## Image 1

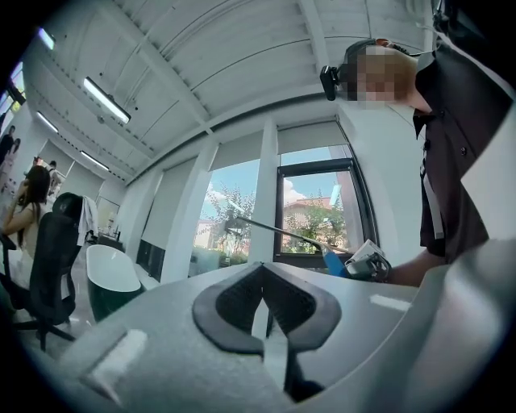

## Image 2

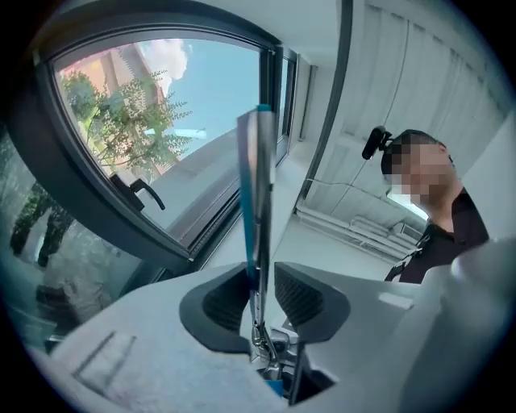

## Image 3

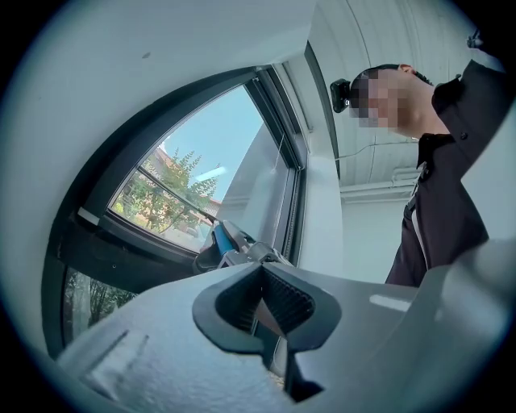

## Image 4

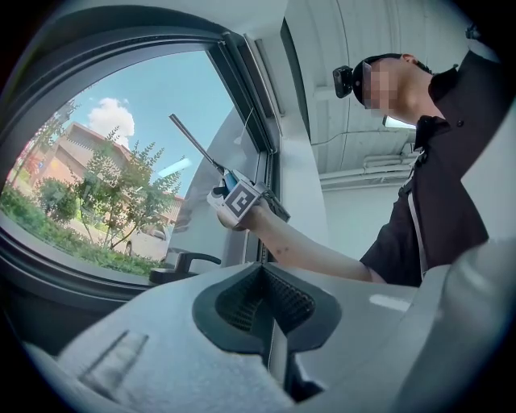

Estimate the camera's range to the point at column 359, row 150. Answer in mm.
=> 1612 millimeters
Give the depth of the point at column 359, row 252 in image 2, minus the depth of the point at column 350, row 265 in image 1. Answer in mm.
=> 1831 millimeters
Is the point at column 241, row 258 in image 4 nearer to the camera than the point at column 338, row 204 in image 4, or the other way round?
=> The point at column 241, row 258 in image 4
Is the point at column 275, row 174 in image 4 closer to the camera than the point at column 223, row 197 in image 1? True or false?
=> True
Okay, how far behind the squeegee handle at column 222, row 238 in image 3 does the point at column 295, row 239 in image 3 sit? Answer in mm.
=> 399 millimeters
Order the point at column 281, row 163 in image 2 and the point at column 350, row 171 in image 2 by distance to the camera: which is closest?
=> The point at column 281, row 163 in image 2
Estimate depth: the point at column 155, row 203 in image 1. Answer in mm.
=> 1965 millimeters
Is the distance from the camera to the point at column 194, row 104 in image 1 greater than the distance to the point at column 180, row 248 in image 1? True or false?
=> True
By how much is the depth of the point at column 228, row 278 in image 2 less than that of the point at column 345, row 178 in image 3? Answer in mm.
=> 1681 millimeters
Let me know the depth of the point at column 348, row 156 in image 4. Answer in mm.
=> 1754 millimeters
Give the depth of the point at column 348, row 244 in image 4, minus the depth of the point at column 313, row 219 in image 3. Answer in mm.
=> 1062 millimeters
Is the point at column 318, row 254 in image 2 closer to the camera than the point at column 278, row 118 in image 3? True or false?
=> False
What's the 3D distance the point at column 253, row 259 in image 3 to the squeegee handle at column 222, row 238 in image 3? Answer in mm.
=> 90 millimeters
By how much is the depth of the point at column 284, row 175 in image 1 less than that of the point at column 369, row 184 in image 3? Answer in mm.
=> 431 millimeters
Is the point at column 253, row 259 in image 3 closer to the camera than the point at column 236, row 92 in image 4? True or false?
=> True
